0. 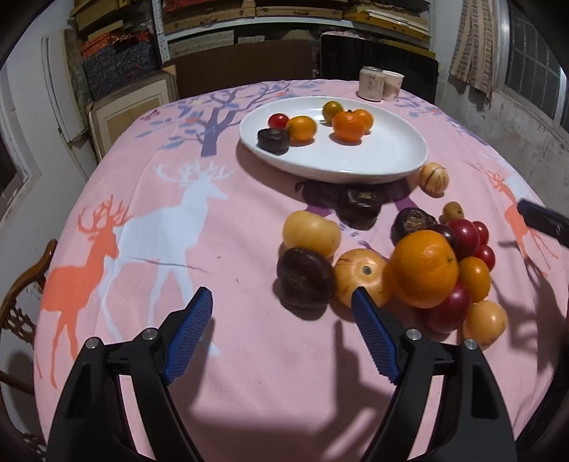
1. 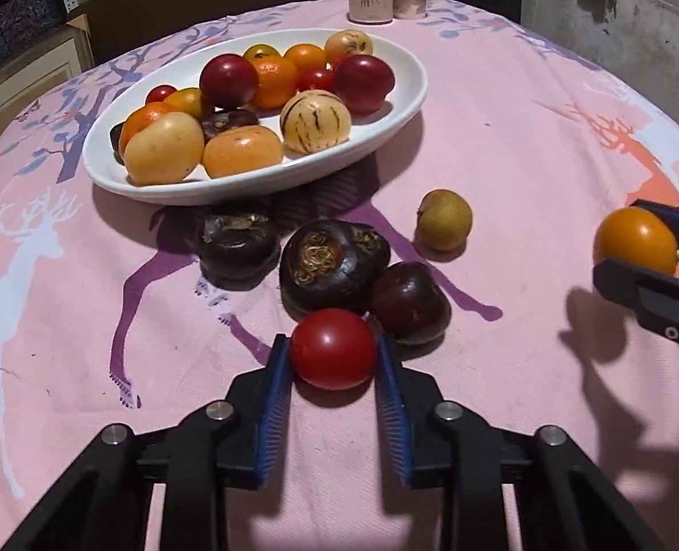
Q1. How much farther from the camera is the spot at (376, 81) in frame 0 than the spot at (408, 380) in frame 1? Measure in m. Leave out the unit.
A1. 0.307

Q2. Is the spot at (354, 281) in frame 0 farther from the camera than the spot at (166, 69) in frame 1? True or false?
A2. False.

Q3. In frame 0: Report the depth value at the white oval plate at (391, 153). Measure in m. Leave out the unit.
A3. 0.260

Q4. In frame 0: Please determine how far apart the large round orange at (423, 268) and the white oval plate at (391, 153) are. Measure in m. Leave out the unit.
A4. 0.223

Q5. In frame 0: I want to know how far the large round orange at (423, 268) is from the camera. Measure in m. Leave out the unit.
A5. 0.096

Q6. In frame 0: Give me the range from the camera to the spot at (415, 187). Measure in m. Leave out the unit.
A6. 0.222

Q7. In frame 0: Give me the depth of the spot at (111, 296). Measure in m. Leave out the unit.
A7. 0.144

